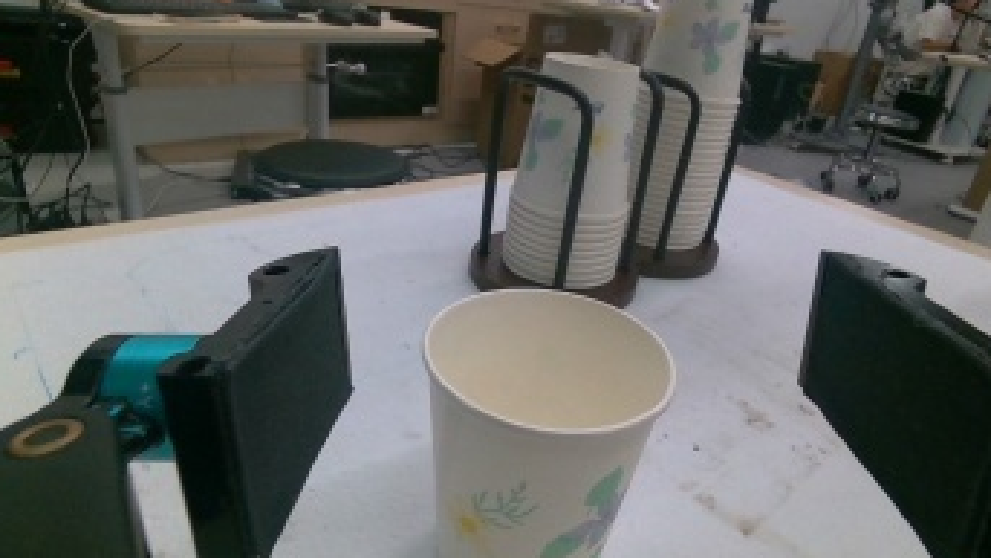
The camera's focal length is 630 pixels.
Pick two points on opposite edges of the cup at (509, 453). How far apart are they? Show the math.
Physical size: about 5.6 cm
Opposite edges: (434, 453), (639, 453)
Apparent size = 639 - 434 = 205 px
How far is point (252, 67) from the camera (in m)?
1.89
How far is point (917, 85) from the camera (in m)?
4.24
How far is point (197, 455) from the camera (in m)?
0.07
